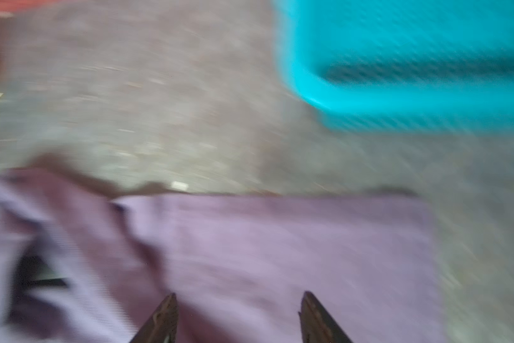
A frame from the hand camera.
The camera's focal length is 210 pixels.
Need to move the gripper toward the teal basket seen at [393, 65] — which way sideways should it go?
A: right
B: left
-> A
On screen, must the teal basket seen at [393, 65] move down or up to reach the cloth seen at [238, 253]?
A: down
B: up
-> A
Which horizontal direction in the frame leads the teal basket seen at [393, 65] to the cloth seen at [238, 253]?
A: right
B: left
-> B
